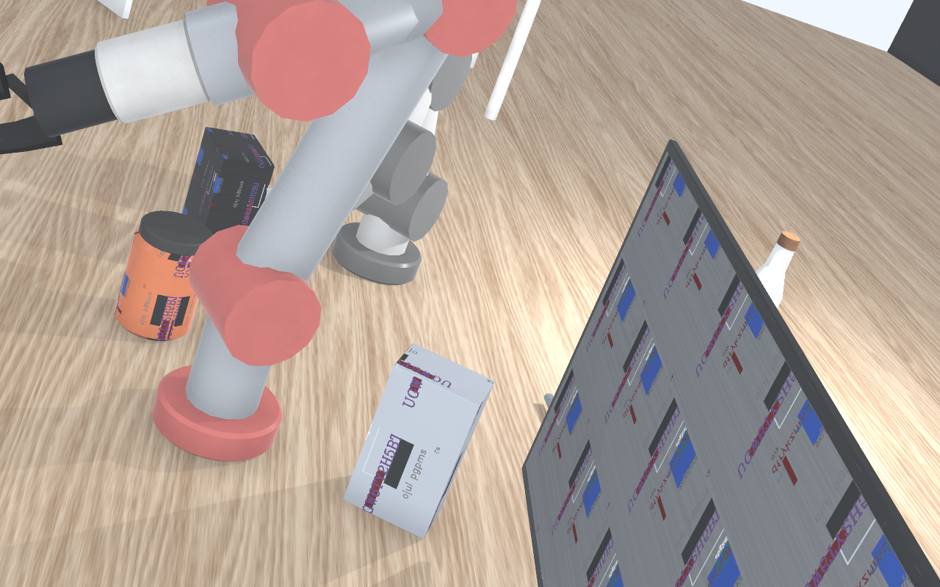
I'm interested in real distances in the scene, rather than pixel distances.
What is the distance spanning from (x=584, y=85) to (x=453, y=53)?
84.67 inches

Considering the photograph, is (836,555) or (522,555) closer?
(836,555)

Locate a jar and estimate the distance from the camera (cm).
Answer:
(160, 276), 128.6 cm

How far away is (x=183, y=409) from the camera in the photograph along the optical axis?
46.07 inches

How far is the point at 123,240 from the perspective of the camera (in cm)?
151.0

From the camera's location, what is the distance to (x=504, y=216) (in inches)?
81.51

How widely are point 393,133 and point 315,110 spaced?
0.18 metres

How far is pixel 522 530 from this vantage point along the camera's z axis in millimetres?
1254

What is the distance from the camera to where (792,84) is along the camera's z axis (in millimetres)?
4341

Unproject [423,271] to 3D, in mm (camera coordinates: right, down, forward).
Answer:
(-69, -33, 1748)

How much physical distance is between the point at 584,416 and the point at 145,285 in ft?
1.72

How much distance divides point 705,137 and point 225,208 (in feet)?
6.32

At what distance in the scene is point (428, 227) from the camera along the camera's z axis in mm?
1679

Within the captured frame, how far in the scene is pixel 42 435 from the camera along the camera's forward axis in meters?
1.12

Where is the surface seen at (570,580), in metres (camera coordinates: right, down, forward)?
(0.083, 0.237, 0.977)

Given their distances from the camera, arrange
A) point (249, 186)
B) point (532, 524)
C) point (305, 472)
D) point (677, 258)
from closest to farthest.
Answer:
point (677, 258), point (532, 524), point (305, 472), point (249, 186)

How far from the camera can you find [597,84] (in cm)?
322.1

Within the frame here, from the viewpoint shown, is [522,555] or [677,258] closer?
[677,258]
